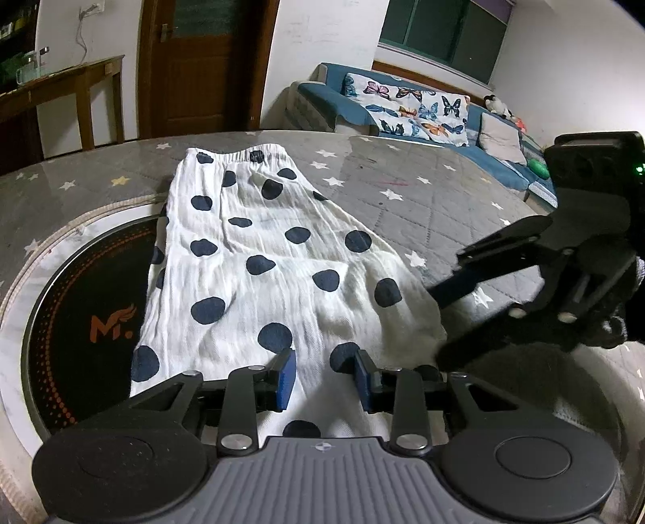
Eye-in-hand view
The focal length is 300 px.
I need the depth offset of the blue sofa at (x=475, y=123) relative to the grey star-patterned table cover at (x=402, y=190), please.
A) 2898 mm
B) 686 mm
C) 1793 mm
D) 1109 mm
C)
How far off is the blue sofa at (x=475, y=123) from the grey star-patterned table cover at (x=402, y=190)?
A) 2548 mm
B) 4259 mm
A)
Does the orange logo at (x=98, y=329) appear deeper in the image than point (x=408, y=161)?
A) No
B) Yes
A)
How much is the distance from point (x=261, y=195) to the orange logo at (x=98, y=329)?
A) 273 mm
B) 123 mm
C) 183 mm
D) 408 mm
C)
Which is nearer to us in this shot, point (x=452, y=182) or point (x=252, y=441)?
A) point (x=252, y=441)
B) point (x=452, y=182)
A)
Hey, which is nearer the camera, point (x=257, y=370) or point (x=265, y=112)?
A) point (x=265, y=112)
B) point (x=257, y=370)
B)
I want to know how far point (x=530, y=81) is from the camera.
A) 2127 mm
B) 4440 mm
C) 9265 mm
A)
